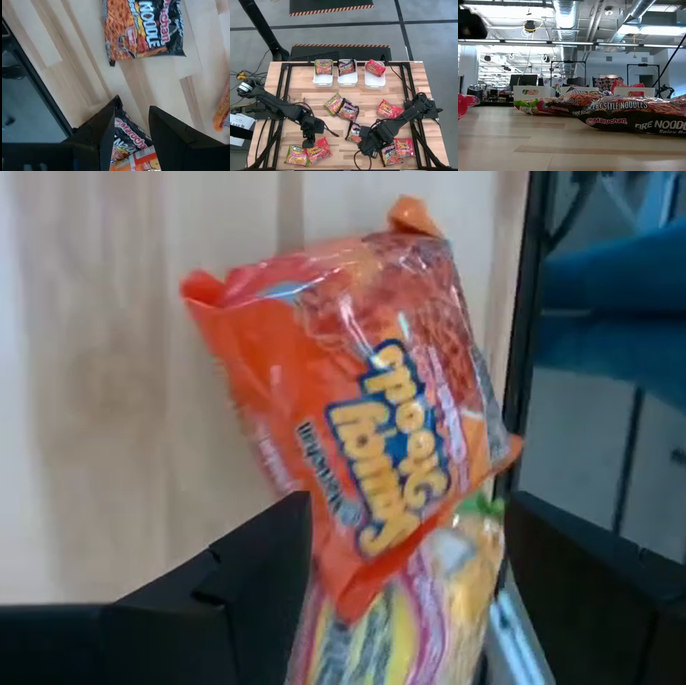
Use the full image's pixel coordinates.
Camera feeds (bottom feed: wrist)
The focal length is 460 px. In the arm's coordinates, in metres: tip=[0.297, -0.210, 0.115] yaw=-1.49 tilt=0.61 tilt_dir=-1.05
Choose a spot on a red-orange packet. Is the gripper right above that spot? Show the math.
Red-orange packet: at (362, 415)
Where the gripper would land: (287, 467)
Gap right in the image ~ 0.027 m
Gap up in the image ~ 0.019 m
Image right, in the arm's axes = (cos(yaw), sin(yaw)) = (cos(-1.49), sin(-1.49)) = (0.081, -0.997)
Image up, in the arm's axes = (-sin(yaw), cos(yaw)) = (0.997, 0.081)
Move = gap right * image right + gap up * image up = 0.027 * (0.081, -0.997) + 0.019 * (0.997, 0.081) = (0.021, -0.025) m
Target = tip + move = (0.297, -0.210) + (0.021, -0.025) = (0.318, -0.235) m
Distance to move = sqrt(0.021**2 + (-0.025)**2) = 0.033 m
Lined up (within 0.02 m)? 0.033 >= 0.02, so no
